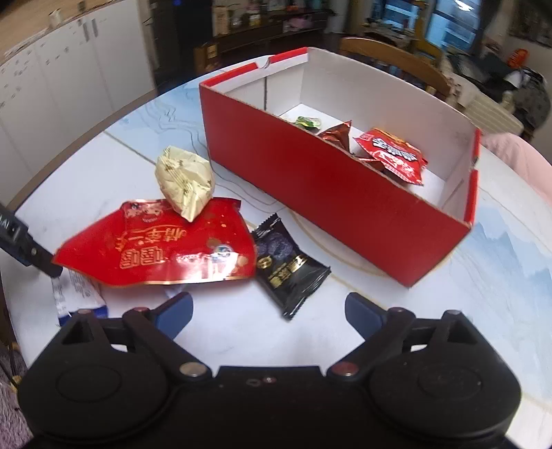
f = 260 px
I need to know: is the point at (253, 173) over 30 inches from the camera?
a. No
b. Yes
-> a
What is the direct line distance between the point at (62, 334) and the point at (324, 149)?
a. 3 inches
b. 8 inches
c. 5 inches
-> b
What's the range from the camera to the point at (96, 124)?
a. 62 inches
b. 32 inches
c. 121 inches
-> a
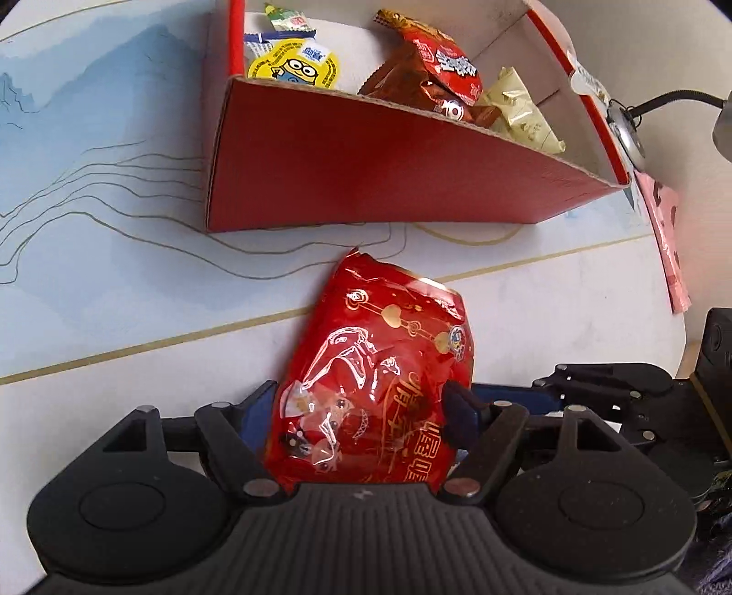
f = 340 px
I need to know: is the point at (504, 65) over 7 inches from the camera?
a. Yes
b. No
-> a
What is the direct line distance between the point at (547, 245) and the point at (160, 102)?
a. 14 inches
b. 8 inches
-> a
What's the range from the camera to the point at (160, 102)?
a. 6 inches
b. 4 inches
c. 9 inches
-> a
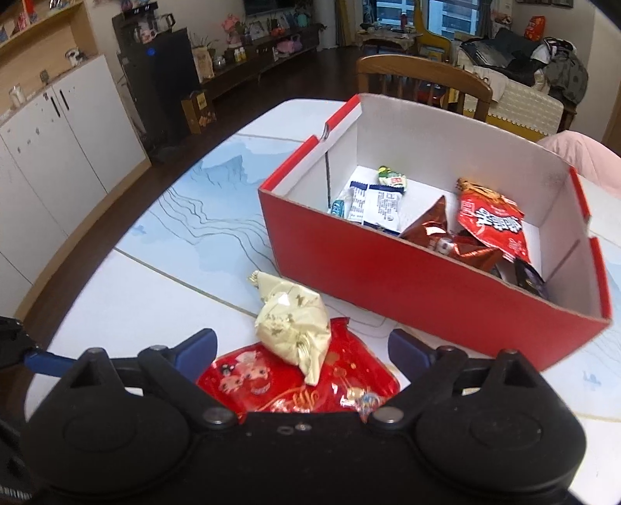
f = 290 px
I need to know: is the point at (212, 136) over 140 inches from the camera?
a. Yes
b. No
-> b
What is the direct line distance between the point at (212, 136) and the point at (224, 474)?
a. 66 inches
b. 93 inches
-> b
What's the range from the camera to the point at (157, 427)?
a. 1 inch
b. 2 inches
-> b
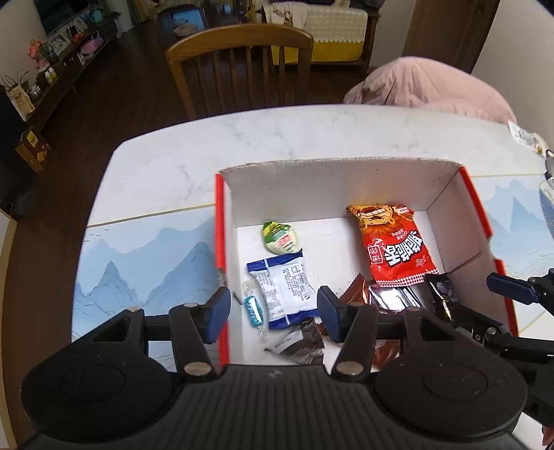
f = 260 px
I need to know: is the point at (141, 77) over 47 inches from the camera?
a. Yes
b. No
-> a
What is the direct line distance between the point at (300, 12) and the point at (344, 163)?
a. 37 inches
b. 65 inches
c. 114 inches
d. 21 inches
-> b
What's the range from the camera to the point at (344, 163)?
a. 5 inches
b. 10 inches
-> b
